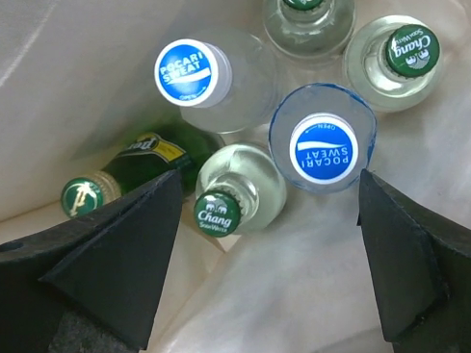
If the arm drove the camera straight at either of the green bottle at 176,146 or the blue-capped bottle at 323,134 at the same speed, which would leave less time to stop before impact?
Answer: the blue-capped bottle
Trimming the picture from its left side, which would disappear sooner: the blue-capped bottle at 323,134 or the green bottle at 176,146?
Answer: the green bottle
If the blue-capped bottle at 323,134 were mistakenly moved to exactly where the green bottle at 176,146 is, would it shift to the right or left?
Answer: left
